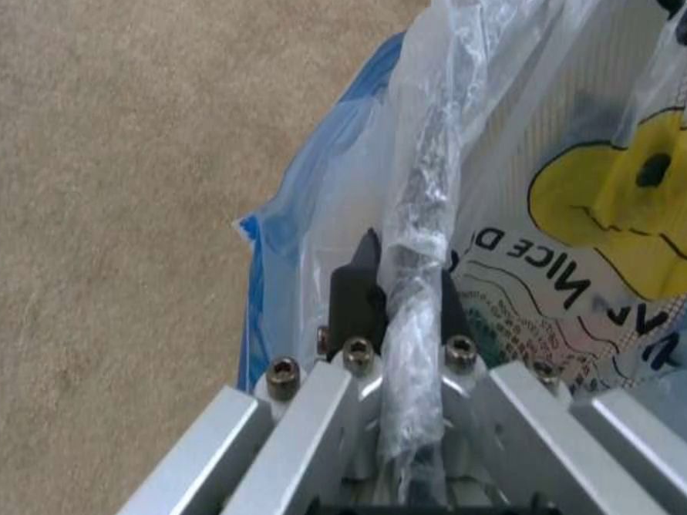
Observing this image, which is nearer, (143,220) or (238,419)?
(238,419)

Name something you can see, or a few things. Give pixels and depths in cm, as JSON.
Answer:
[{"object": "crinkly plastic bag", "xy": [421, 214], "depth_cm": 11.3}]

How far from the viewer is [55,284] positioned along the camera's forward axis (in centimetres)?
34.3

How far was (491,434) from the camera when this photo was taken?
0.09 metres

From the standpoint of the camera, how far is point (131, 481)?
33.1 centimetres

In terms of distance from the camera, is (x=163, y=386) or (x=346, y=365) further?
(x=163, y=386)

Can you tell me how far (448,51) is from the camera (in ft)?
0.40

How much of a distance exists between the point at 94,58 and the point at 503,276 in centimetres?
44.0

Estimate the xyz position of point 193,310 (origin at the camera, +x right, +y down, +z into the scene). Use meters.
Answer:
(-0.154, 0.041, 0.382)

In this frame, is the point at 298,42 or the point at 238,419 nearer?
the point at 238,419

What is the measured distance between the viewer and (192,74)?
438 millimetres

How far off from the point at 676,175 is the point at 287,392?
0.19 metres

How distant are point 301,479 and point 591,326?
234mm

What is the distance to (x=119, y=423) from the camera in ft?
1.11

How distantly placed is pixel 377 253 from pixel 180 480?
81 mm

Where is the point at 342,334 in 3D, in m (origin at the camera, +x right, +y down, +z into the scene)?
(0.000, 0.017, 0.107)

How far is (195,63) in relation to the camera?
443 mm

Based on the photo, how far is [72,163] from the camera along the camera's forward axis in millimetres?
370
